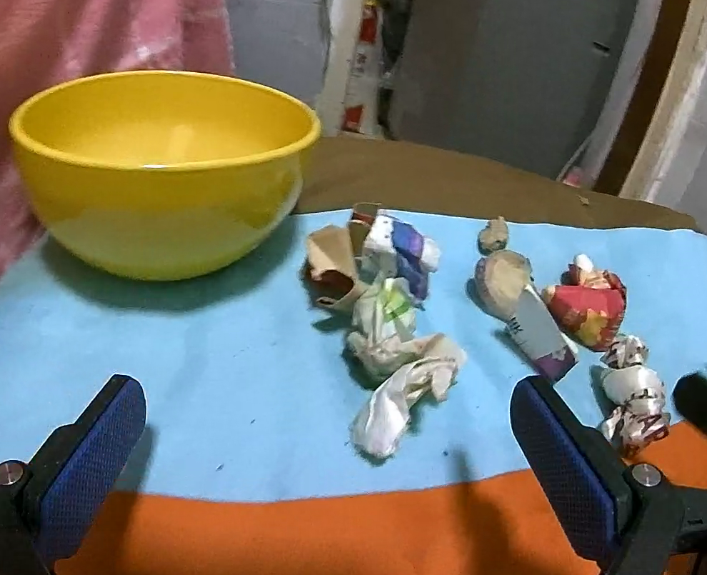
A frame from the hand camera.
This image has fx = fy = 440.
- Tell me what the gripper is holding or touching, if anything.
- The gripper isn't holding anything; its jaws are open.
- What distance separates the tabletop located at x=293, y=573 from the spot at x=148, y=351 in inches?
- 3.7 inches
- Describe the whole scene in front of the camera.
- A shiny yellow bowl sits on a light blue surface, with crumpled paper, wrappers and other small scraps scattered to its right. An orange strip runs along the near edge, where two dark gripper fingers can be seen. Behind the table there is a pink cloth on the left and a grey panel that looks like a door.
- Distance between the spot at x=502, y=126 and the spot at x=461, y=376 please
Give it in inches.
- 42.6 inches
- How far would I have to move to get from the spot at x=223, y=208 to the spot at x=373, y=65 in a straight line in inches?
- 58.7 inches
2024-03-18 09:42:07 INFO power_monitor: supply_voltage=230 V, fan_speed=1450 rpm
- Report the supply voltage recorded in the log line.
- 230 V
- The spot at x=376, y=94 to the blue cloth located at x=192, y=357, how far in inches?
- 60.5 inches
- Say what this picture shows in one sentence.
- It shows an open robotic gripper over a blue and orange surface with a yellow bowl and a scattering of crumpled wrappers and scraps.
